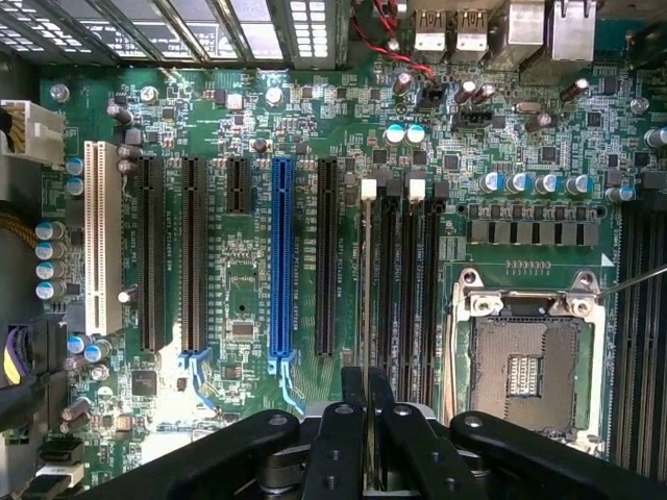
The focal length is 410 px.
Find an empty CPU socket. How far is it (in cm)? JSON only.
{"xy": [526, 365], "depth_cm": 19.4}
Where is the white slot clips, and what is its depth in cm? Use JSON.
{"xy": [367, 190], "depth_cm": 17.5}
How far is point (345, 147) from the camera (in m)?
0.192
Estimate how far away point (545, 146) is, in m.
0.191
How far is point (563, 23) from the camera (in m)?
0.159
